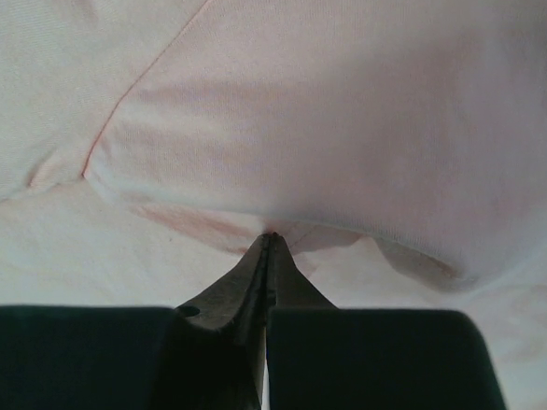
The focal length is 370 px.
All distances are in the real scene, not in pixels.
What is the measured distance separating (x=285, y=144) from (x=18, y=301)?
6.79 inches

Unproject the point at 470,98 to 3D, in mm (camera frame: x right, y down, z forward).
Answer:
(63, -34, 113)

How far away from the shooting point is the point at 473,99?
114 mm

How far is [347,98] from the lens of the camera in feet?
0.390

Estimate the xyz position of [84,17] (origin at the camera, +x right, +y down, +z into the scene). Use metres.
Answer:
(-0.061, -0.061, 0.118)

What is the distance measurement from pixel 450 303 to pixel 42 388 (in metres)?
0.170

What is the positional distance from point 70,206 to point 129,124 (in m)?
0.055

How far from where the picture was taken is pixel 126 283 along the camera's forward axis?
181 millimetres

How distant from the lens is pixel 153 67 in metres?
0.124

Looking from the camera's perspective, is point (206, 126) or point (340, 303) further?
point (340, 303)

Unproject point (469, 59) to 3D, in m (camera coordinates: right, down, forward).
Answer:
(0.060, -0.045, 0.109)

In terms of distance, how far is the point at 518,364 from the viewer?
182 mm

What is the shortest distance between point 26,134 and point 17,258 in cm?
7.0

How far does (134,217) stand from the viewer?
15.9 cm

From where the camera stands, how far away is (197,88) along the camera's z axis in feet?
0.409

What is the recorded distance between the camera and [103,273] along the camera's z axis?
17.9 cm

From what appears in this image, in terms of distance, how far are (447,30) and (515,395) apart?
0.196 meters

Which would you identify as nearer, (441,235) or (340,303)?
(441,235)

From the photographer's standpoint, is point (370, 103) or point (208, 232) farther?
point (208, 232)

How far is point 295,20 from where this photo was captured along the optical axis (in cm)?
11.1

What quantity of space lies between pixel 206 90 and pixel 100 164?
50 millimetres
